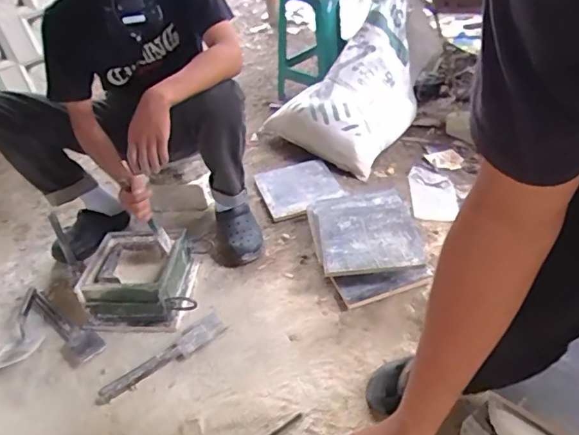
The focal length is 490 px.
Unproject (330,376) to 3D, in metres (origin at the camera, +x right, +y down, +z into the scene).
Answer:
(0.091, 0.354, 1.092)

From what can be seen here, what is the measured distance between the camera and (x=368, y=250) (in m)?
1.250

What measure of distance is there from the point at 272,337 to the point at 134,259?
1.343 ft

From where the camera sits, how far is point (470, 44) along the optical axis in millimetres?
2339

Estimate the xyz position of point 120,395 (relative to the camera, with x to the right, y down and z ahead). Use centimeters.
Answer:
(-37.2, 39.2, 106.2)

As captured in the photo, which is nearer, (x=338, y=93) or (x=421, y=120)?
(x=338, y=93)

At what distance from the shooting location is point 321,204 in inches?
58.22

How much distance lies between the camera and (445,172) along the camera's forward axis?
5.436 feet

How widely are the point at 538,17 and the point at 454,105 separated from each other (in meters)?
1.778

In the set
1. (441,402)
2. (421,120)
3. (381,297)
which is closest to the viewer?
(441,402)

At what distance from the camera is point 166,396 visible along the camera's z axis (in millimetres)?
1071

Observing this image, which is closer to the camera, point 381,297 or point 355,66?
point 381,297

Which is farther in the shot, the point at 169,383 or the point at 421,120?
the point at 421,120

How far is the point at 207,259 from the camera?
136.8cm

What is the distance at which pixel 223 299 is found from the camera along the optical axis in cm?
125.4

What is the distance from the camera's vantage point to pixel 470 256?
42.6 cm

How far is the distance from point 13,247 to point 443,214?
129.6 centimetres

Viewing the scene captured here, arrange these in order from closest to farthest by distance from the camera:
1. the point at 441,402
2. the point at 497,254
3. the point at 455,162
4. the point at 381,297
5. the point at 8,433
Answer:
1. the point at 497,254
2. the point at 441,402
3. the point at 8,433
4. the point at 381,297
5. the point at 455,162

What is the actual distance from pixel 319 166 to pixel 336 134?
12.1 centimetres

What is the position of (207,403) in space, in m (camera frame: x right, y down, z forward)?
(-0.179, 0.404, 1.054)

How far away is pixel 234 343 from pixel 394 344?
1.221 feet

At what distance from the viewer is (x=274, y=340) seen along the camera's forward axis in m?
1.151

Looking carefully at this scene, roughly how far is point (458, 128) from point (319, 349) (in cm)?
101.8
